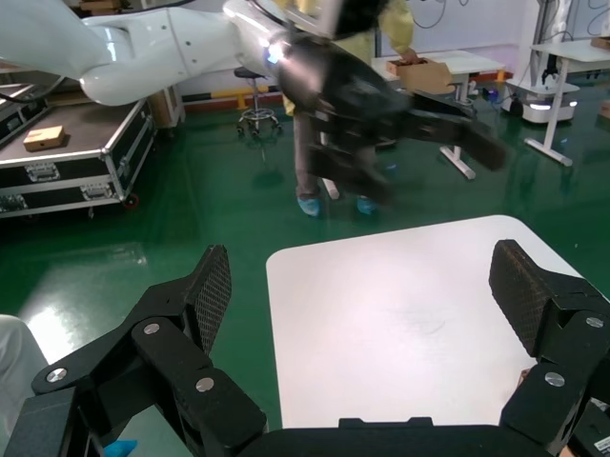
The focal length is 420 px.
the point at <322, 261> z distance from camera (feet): 2.8
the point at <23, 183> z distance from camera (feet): 8.2
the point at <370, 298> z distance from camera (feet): 2.5
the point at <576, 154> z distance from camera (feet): 9.7
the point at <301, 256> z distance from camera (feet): 2.9
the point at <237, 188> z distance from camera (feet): 9.6
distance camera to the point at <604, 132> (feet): 10.8
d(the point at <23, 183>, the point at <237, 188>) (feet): 4.1
